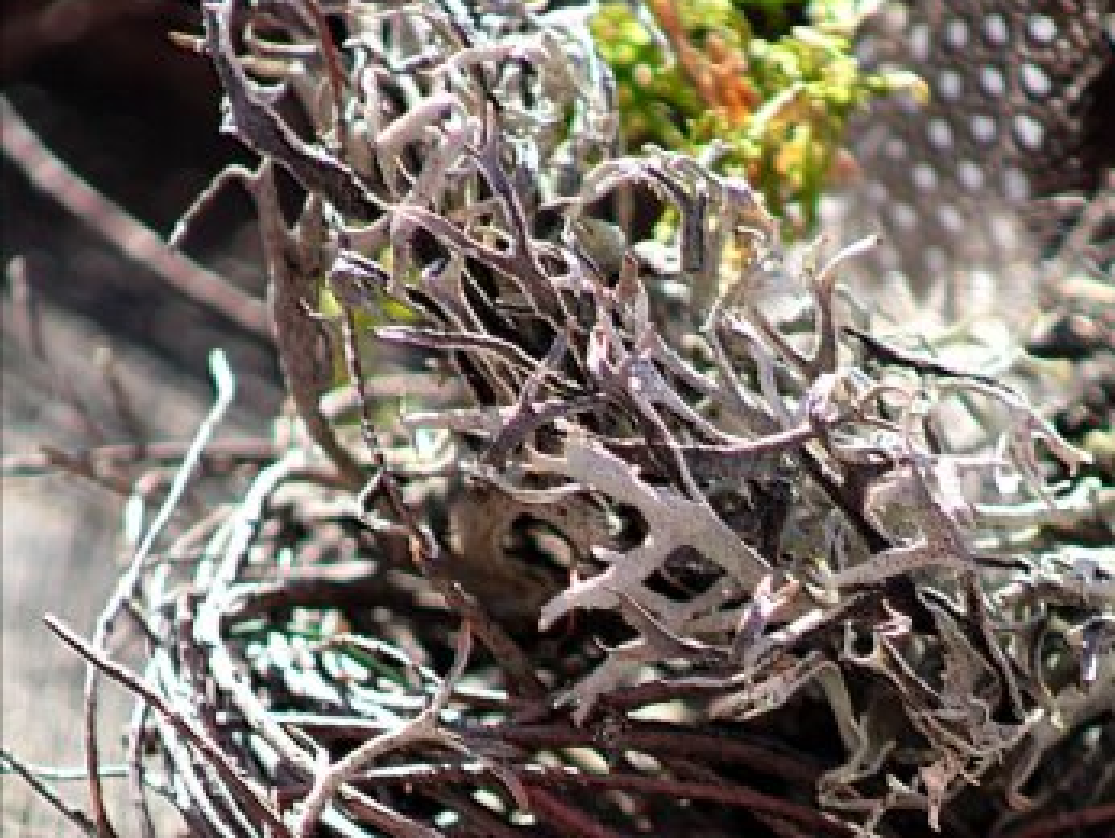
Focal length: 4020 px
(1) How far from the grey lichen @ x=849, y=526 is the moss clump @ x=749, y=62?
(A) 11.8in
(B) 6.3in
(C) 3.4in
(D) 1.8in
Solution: D
